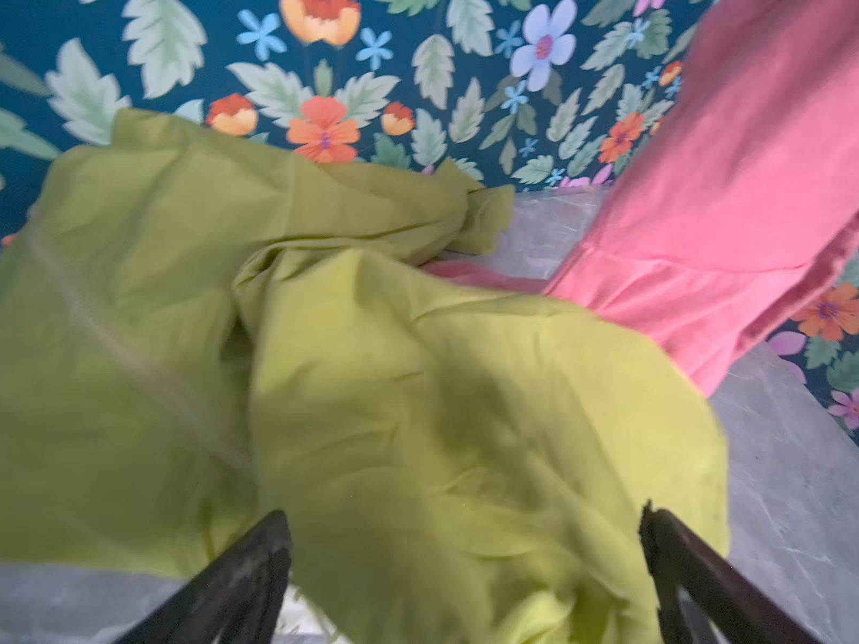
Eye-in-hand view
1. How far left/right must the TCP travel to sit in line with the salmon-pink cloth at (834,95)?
11.5 cm to the right
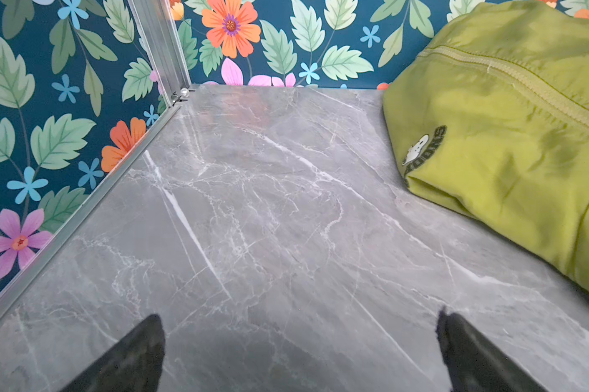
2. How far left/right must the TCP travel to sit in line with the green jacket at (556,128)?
19.1 cm to the right
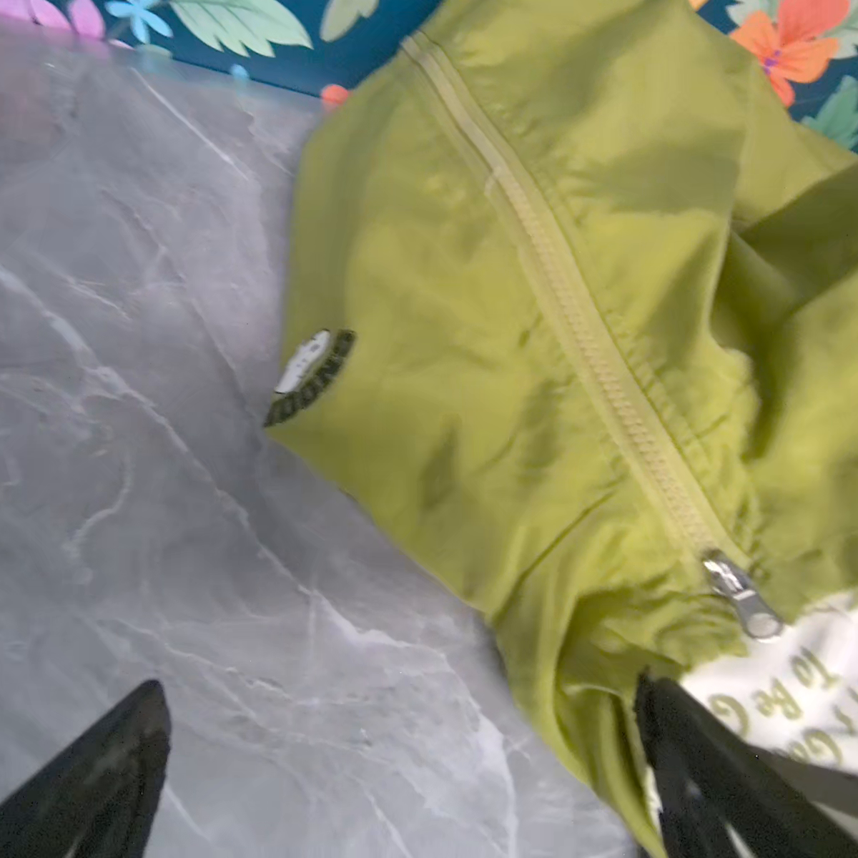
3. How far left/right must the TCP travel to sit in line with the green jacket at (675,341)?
9.5 cm to the right
